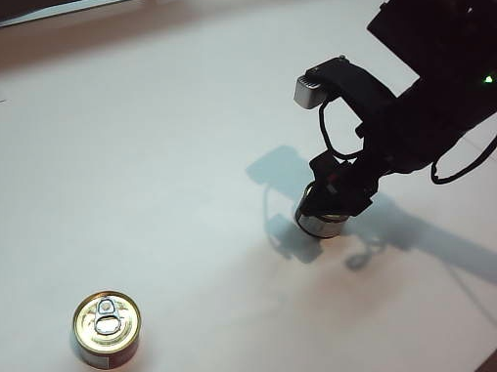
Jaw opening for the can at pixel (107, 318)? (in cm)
5 cm
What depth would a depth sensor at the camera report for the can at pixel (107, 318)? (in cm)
36 cm
